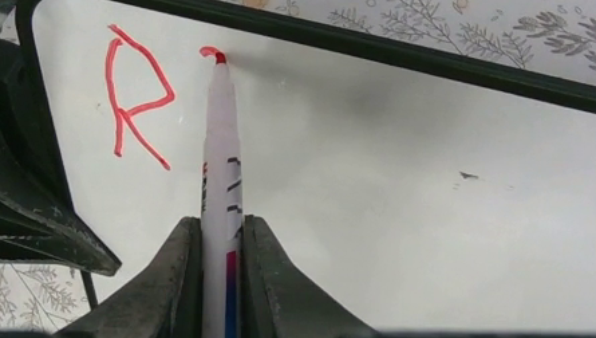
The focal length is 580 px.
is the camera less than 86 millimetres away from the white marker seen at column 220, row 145 No
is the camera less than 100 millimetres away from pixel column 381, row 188 No
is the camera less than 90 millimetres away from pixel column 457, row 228 No
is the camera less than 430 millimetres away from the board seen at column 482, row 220 Yes
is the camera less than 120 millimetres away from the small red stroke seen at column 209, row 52 No
